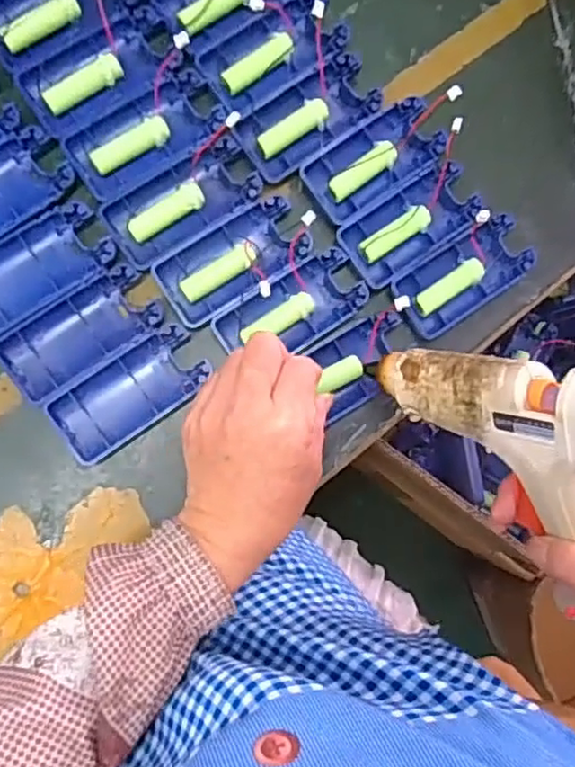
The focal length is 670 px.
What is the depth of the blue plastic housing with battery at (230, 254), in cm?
41.0
